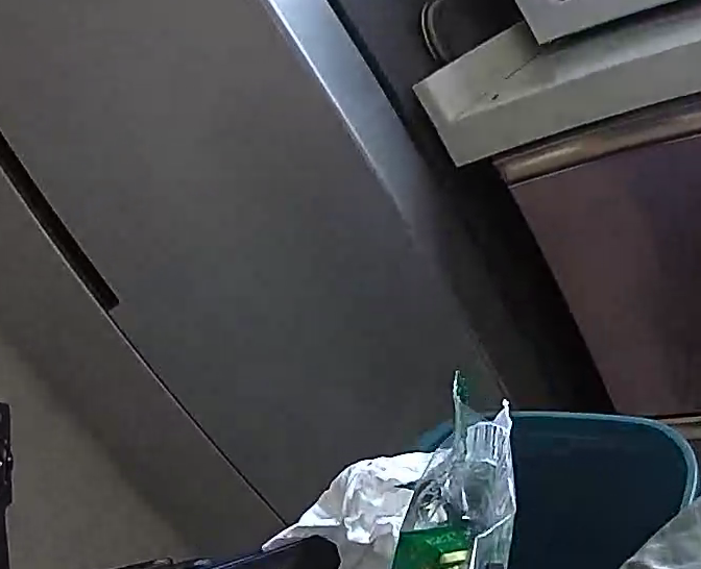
Input: If you measured from the camera, would the spot at (242, 253) or the spot at (548, 503) be closer? Answer in a sentence.
Output: The spot at (242, 253) and the spot at (548, 503) differ in depth, and the closer of them is the spot at (548, 503).
Input: Estimate the camera's range to the spot at (382, 106). Answer in a sentence.
Output: The spot at (382, 106) lies at roughly 54.3 cm from the camera.
Input: Need the camera-distance difference: the spot at (95, 505) minus the spot at (375, 92). Answer in a sentence.
Output: Relative to the camera, the spot at (95, 505) is deeper than the spot at (375, 92) by 65.6 cm.
Input: Depth reading at the spot at (142, 366)? Answer in a sentence.
Output: Seen from the camera, the spot at (142, 366) lies at a depth of 91.4 cm.
Input: Where along the depth axis is the spot at (96, 337), counting from the camera? Answer in a sentence.
Output: In this image, the depth of the spot at (96, 337) is roughly 93.7 cm.
